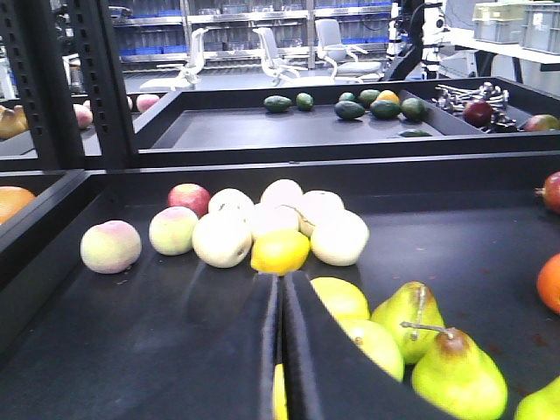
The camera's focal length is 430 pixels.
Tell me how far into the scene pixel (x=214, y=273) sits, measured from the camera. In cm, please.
64.0cm
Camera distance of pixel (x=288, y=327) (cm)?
9.7cm
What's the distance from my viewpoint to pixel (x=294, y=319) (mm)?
91mm
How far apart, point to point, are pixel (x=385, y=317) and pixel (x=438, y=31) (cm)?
216.8cm
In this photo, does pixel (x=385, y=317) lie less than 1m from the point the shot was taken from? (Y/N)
Y
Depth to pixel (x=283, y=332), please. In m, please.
0.107m
